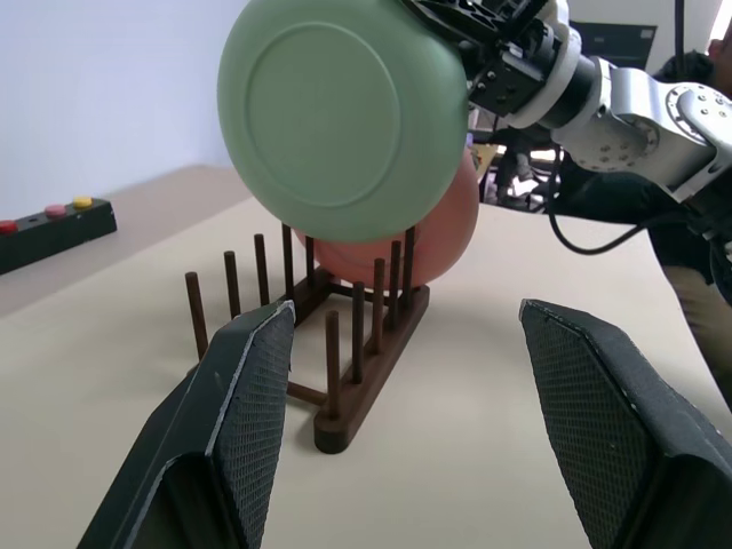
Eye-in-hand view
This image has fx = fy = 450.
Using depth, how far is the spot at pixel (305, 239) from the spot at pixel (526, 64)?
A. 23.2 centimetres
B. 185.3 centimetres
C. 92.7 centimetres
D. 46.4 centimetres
A
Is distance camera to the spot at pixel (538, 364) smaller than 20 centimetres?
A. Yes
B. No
A
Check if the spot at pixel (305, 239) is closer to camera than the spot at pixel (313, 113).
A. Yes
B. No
B
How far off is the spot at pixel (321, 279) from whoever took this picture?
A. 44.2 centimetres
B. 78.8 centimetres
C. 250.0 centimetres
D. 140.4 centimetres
A
